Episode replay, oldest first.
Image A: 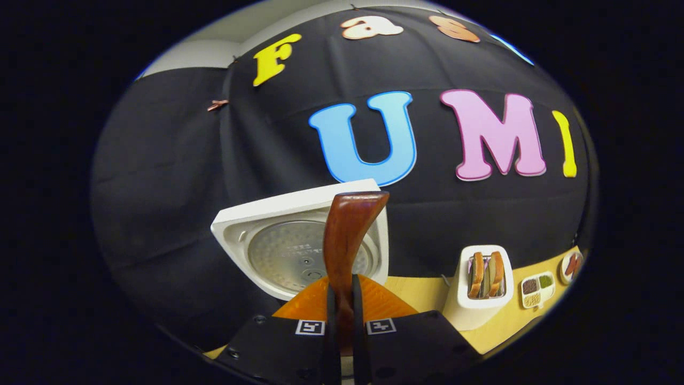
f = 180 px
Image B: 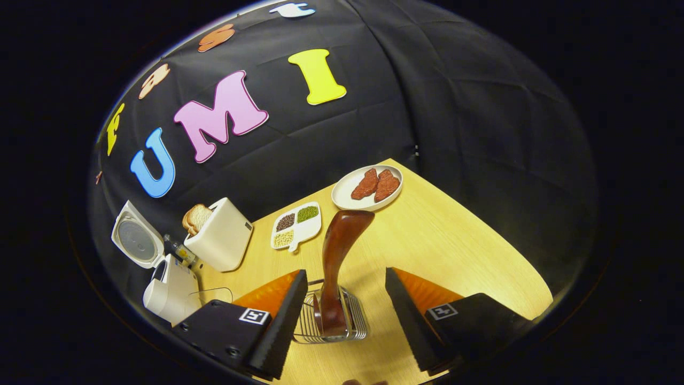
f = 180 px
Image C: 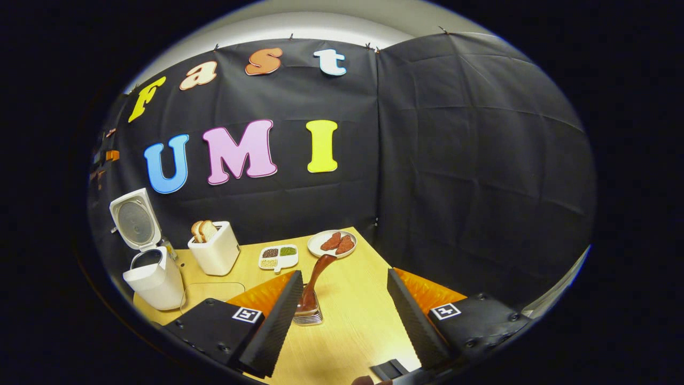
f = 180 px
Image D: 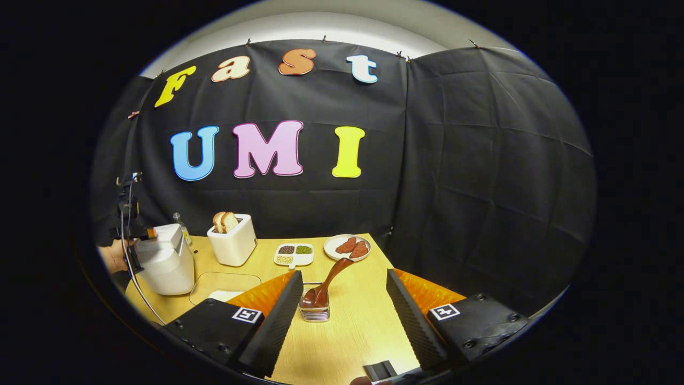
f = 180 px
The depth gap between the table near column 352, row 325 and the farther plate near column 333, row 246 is 0.405 metres.
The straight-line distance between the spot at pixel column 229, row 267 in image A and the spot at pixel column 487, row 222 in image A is 1.189 metres.
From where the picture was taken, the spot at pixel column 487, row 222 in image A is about 0.405 metres away.
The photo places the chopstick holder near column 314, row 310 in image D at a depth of 0.318 metres.
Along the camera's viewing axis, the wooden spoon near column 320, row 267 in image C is 0.365 metres out.
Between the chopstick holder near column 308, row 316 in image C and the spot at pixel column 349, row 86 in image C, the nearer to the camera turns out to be the chopstick holder near column 308, row 316 in image C.
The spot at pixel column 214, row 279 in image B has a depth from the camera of 0.386 metres.
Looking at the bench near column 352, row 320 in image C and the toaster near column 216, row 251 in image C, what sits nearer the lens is the bench.
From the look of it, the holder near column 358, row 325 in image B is 0.148 metres from the camera.
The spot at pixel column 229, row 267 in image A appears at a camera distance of 0.722 metres.
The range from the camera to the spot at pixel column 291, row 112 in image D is 0.768 metres.
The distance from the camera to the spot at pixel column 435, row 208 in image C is 0.763 metres.
